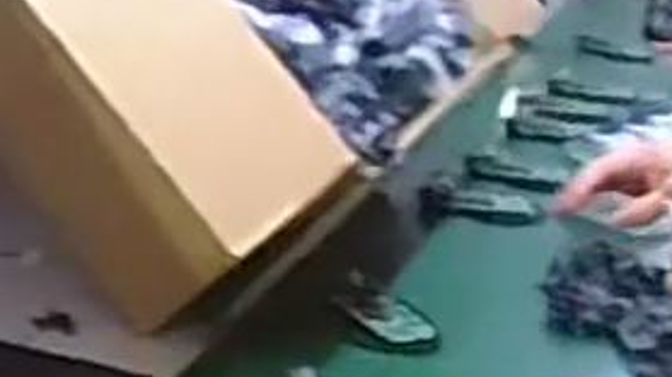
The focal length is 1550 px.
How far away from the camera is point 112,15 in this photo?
95.6cm

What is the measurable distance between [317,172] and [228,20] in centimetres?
12.7

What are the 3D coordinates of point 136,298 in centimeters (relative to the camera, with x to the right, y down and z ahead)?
(-14.5, 8.0, 114.1)

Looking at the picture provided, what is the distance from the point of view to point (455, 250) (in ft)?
4.687

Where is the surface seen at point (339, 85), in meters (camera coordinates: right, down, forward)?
(0.003, -0.081, 1.228)

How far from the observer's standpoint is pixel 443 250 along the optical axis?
4.699 feet

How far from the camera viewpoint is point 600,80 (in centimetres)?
240.4

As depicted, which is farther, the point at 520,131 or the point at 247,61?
the point at 520,131

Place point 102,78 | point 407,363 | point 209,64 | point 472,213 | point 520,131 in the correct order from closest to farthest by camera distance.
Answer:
point 102,78, point 209,64, point 407,363, point 472,213, point 520,131

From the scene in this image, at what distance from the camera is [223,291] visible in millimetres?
1108

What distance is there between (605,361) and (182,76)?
418mm

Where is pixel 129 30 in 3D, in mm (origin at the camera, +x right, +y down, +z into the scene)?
(-127, -97, 962)

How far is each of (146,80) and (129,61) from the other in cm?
1.5

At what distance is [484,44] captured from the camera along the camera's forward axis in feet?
5.131

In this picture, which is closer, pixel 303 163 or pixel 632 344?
pixel 303 163

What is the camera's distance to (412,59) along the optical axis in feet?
4.438

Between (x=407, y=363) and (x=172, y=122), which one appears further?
(x=407, y=363)

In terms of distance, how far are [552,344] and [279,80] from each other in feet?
1.082

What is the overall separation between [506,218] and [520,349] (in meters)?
0.376

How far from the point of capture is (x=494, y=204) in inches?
62.87

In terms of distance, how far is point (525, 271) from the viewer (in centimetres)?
137.2

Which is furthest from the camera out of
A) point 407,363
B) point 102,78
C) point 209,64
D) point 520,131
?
point 520,131

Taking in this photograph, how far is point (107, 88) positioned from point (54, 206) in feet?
0.854
